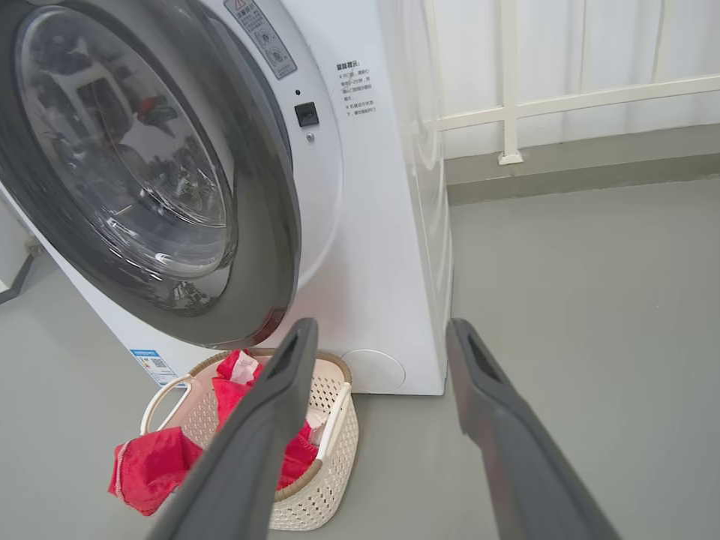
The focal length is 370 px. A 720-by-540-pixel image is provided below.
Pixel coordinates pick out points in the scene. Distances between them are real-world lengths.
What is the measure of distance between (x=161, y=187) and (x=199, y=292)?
15.7 centimetres

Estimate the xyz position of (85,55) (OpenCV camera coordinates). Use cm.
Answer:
(-29.3, -22.9, 40.6)

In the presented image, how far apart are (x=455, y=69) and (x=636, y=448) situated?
1.196 metres

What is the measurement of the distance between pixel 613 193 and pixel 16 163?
1.360 metres

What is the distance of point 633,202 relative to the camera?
3.366 ft

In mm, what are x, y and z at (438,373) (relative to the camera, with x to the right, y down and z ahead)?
(123, 164, 571)

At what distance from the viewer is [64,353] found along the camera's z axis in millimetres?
1079

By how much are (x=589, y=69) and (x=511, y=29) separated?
0.289 m

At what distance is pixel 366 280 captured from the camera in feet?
1.629

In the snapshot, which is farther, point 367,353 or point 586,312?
point 586,312

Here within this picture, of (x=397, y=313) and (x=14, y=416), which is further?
(x=14, y=416)

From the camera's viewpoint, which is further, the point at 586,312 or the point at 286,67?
the point at 586,312

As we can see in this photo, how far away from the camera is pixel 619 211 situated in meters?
1.003

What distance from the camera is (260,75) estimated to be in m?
0.402

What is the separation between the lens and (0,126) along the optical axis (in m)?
0.447

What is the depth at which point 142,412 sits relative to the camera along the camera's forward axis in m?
0.780

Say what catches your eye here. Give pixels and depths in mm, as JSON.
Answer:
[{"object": "small black latch socket", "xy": [306, 115], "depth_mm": 414}]

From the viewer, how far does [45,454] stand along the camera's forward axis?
2.436 ft
